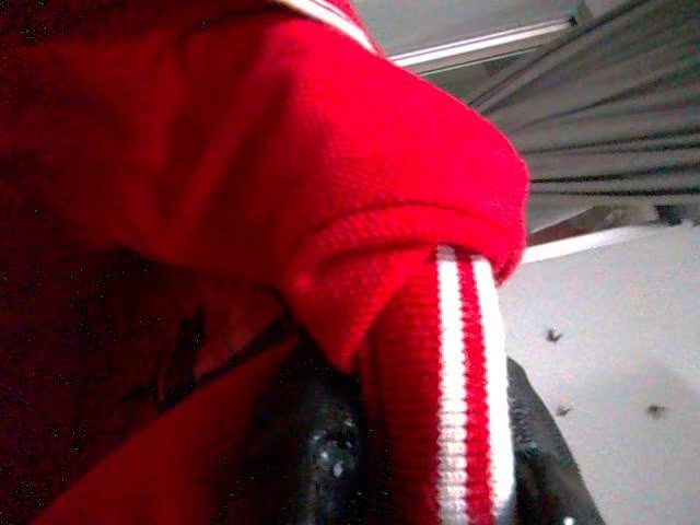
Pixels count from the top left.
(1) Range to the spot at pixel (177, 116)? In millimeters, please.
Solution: It's 101 mm away.
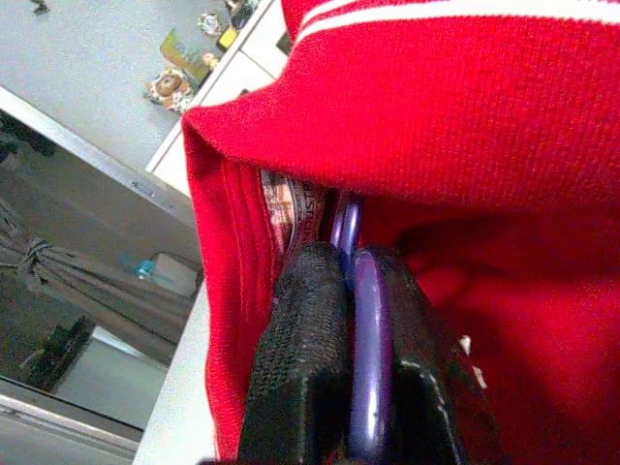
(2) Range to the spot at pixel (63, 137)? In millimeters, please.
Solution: It's 1156 mm away.
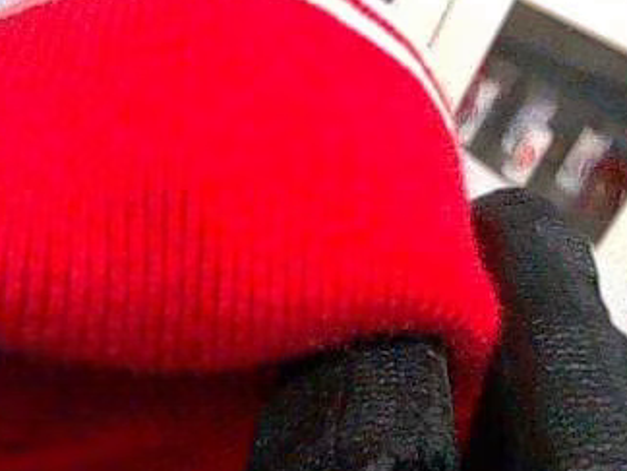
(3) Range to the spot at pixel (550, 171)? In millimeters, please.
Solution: It's 958 mm away.
